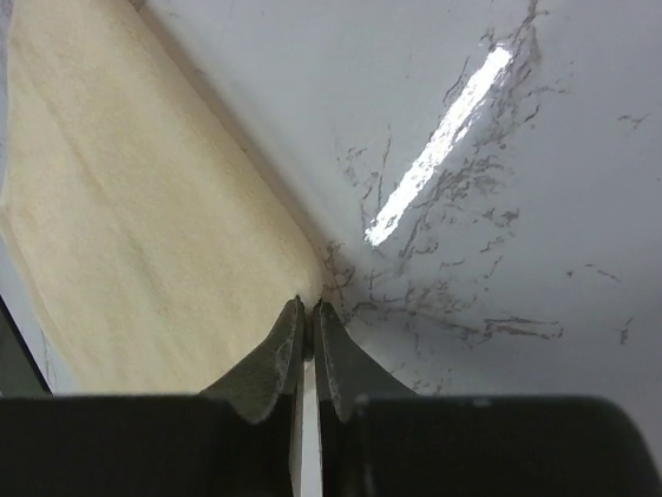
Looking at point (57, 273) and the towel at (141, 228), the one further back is point (57, 273).
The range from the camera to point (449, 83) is 115 millimetres.
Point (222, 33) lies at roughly 161 millimetres from the camera.
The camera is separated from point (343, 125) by 138 millimetres.
